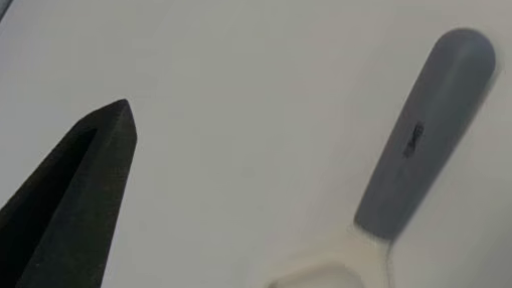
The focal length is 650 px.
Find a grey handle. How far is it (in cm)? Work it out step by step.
Position in the image: (443, 101)
Endpoints: (376, 235), (478, 31)
Span in pixels = √((478 - 376)² + (235 - 31)²) = 228 px
Actual span ≈ 8.5 cm
Distance from the camera = focal length × actual span / span in pixels = 650 × 8.5 / 228 = 24.2 cm
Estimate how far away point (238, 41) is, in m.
0.28
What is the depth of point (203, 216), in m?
0.29
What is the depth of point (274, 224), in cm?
28.1
